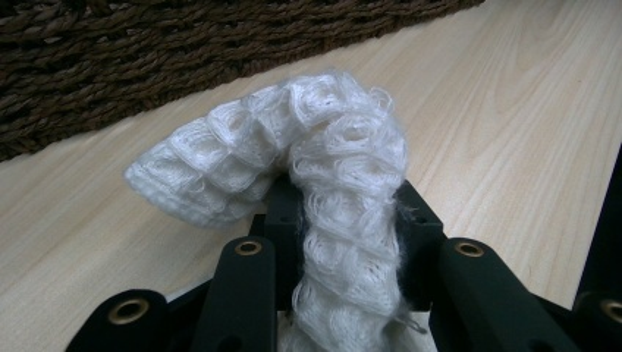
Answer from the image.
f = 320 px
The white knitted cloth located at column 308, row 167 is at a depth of 70 millimetres.
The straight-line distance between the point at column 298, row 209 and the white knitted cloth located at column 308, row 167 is 10 millimetres.
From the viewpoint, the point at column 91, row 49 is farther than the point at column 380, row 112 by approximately 49 millimetres.
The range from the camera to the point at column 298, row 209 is 73 millimetres.
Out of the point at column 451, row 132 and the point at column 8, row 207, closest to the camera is the point at column 8, row 207.
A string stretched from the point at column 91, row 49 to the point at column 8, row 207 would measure 77 millimetres.
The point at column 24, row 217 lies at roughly 132 millimetres from the camera.
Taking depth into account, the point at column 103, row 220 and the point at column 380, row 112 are 127 millimetres apart.
